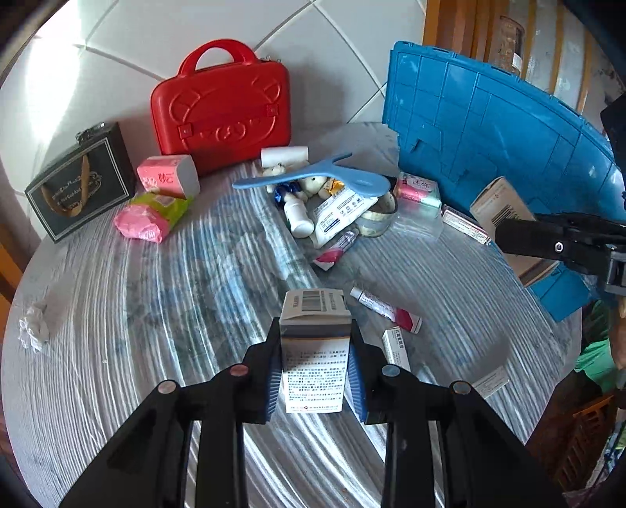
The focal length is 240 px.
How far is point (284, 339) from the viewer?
9.6 centimetres

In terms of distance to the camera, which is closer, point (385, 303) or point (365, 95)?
point (385, 303)

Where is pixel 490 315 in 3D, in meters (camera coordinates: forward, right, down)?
(0.271, 0.259, 0.075)

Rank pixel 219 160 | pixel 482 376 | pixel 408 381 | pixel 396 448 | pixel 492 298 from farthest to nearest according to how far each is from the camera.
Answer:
pixel 219 160
pixel 492 298
pixel 482 376
pixel 408 381
pixel 396 448

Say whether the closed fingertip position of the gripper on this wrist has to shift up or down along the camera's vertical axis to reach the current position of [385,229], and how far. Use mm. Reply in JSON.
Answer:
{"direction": "up", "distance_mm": 89}

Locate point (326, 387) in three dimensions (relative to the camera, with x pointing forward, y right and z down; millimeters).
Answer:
(107, 7, 61)

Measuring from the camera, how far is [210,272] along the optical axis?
0.305 m

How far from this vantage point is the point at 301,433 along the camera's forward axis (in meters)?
0.188

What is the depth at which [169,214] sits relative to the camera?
0.342 m

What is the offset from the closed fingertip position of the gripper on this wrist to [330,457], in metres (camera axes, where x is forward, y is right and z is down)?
(0.042, 0.017, 0.148)

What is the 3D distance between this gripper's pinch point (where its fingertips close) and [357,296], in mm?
160

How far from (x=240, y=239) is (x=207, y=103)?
278 mm

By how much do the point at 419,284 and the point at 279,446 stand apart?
26.1cm

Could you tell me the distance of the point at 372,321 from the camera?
26.9 centimetres

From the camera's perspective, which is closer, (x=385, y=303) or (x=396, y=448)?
(x=396, y=448)

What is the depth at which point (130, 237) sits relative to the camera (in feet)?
1.089

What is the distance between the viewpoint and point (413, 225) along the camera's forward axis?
0.371 m

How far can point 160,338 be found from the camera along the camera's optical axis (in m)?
0.239

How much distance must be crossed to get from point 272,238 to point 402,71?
1.298 ft

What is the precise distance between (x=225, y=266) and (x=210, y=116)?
0.300m

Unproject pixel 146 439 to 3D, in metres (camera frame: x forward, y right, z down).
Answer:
(0.043, -0.048, 0.051)

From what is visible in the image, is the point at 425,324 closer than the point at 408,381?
No

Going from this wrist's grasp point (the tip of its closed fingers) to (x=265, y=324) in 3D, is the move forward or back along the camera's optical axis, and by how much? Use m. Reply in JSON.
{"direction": "forward", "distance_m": 0.132}

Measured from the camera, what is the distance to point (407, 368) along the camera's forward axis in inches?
8.20

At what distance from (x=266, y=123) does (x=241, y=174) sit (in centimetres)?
12.2

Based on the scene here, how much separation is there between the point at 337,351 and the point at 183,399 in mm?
66

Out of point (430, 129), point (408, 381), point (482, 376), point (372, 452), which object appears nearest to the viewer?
point (408, 381)
